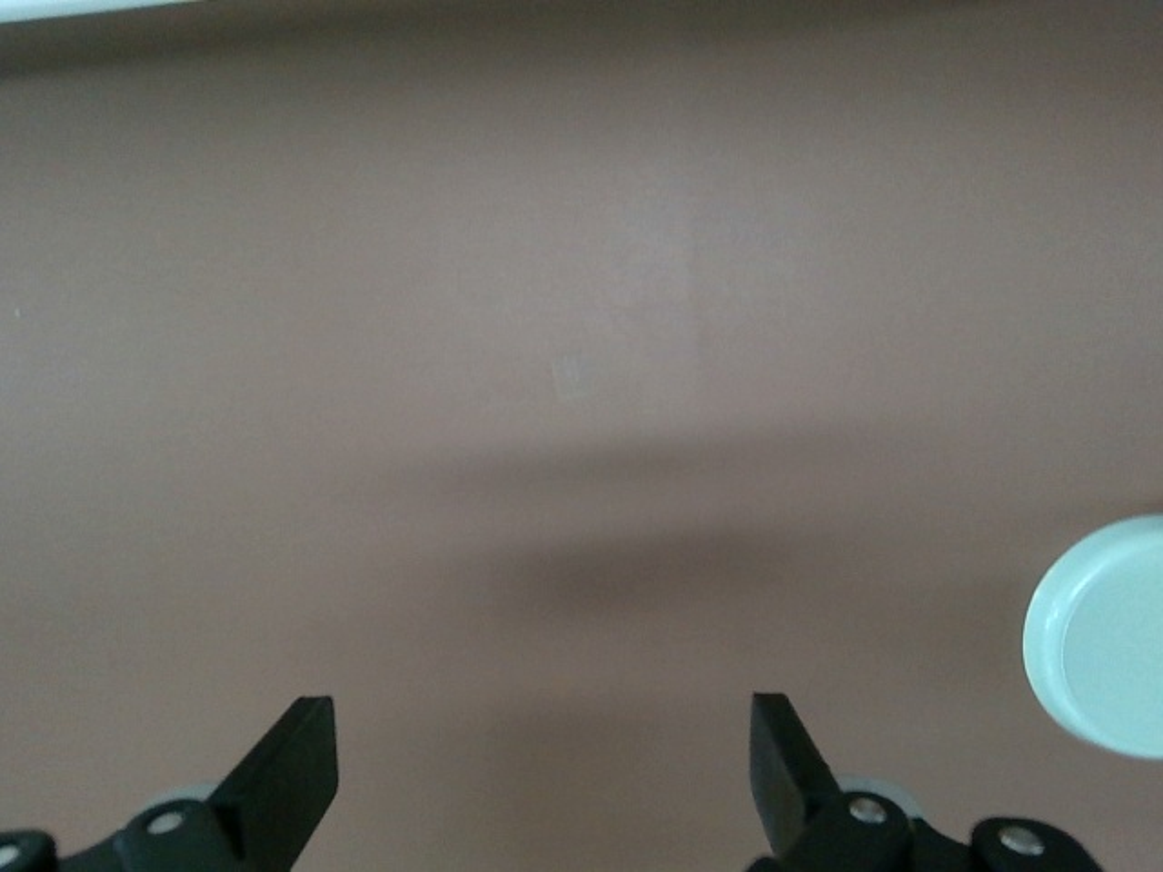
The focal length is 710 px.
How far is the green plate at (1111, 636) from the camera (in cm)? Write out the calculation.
Actual span ≈ 14.8 cm
Opposite edges: (1092, 535), (1092, 742)
Span in the image = 742 - 535 = 207 px
Distance from the camera = focal length * actual span / span in the image = 710 * 14.8 / 207 = 50.8 cm
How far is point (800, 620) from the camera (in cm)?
52.0
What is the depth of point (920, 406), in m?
0.495
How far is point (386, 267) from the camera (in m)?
0.508
